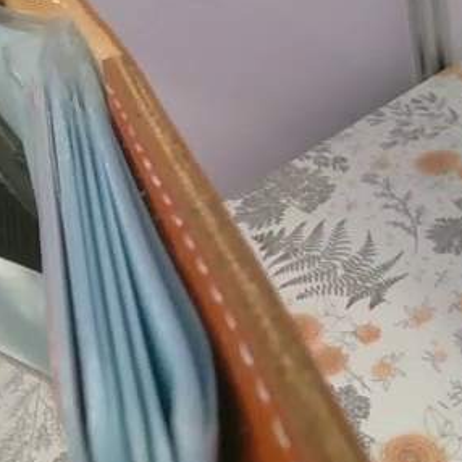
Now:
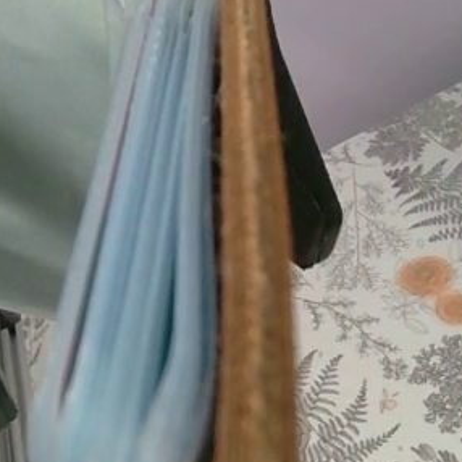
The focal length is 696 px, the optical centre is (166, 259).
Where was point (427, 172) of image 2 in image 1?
[289, 234]
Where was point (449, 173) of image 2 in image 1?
[309, 235]
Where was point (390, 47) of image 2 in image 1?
[246, 121]
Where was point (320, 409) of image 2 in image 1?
out of view
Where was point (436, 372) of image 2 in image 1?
hidden
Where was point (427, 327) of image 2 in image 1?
hidden
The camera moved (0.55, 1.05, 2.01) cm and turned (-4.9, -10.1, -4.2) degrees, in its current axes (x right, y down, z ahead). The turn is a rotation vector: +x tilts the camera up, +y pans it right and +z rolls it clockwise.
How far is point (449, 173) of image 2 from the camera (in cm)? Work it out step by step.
Match in image 1: (309, 235)
Lens distortion: small
Corrected for the turn = (309, 235) rotated by (4.9, 10.1, 4.2) degrees = (448, 188)
Parallax in y = 188 − 173 = 15 px
Pixels from centre = 188 − 259 = -71 px
Depth = (focal length × move down − pixels from centre × move ahead) / parallax = (696 × 1.05 − (-71) × 2.01) / 15 = (730.8 − (-142.71)) / 15 = 873.51 / 15 = 58.2 cm
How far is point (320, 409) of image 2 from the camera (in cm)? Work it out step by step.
Match in image 1: out of view, so can't triangulate
Depth by eye ≈ 47.7 cm
